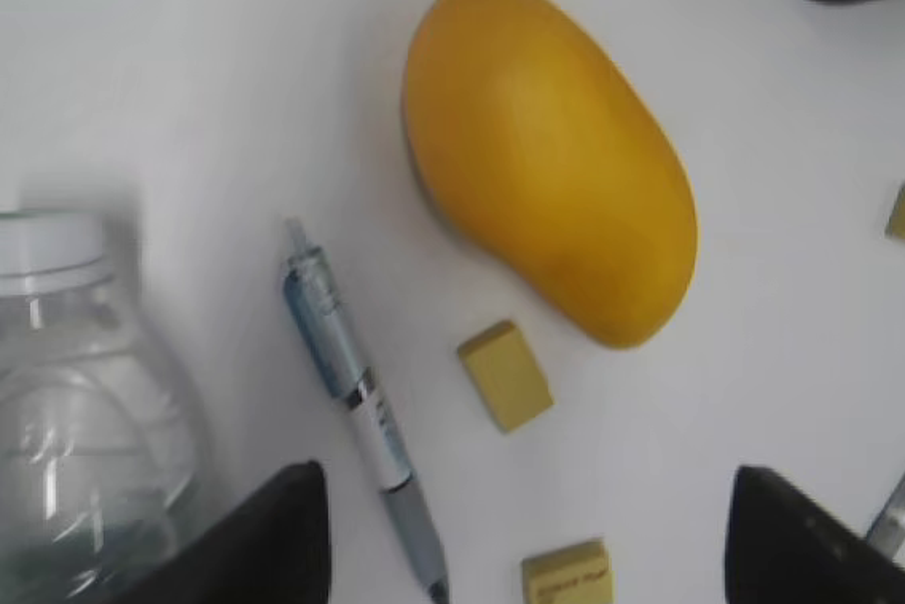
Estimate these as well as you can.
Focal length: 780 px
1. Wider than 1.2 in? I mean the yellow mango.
Yes
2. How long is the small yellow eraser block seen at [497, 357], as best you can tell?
1.3 in
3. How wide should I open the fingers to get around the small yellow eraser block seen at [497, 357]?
0.8 in
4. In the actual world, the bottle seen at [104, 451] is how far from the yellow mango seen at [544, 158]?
5.3 in
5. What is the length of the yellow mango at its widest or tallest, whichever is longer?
4.3 in
